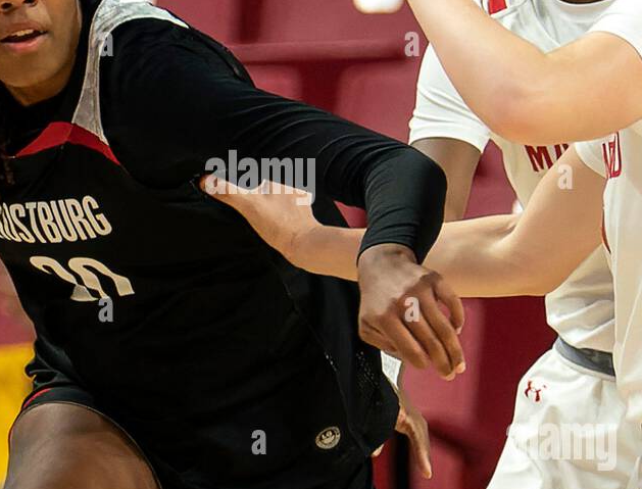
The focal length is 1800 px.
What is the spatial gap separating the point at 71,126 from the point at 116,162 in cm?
10

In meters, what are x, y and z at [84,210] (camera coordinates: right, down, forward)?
(-0.34, -0.05, 2.55)

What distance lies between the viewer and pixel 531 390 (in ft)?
9.37

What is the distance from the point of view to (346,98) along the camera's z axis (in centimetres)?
473

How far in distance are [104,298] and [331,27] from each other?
269 cm

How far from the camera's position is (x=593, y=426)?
2739 millimetres

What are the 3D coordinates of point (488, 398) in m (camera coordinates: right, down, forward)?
(0.39, 0.36, 4.22)

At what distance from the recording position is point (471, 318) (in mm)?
4231

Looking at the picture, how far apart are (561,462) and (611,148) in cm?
78

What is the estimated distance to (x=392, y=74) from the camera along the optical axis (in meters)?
4.74

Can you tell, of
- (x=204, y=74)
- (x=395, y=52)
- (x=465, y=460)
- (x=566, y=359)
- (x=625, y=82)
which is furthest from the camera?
(x=395, y=52)

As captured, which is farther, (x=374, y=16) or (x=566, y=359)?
(x=374, y=16)

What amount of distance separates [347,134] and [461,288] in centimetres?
33

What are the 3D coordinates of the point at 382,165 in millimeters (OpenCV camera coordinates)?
(72, -93, 2130)

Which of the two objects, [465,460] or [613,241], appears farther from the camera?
[465,460]

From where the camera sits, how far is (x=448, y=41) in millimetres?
1951

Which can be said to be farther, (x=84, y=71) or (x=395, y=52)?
(x=395, y=52)

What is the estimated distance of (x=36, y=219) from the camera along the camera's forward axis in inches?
102

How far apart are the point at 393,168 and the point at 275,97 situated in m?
0.29

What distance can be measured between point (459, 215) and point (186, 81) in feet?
2.49

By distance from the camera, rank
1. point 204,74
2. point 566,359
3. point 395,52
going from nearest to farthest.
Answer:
point 204,74
point 566,359
point 395,52

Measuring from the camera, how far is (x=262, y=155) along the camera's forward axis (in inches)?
88.2

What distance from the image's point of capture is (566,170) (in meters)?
2.31
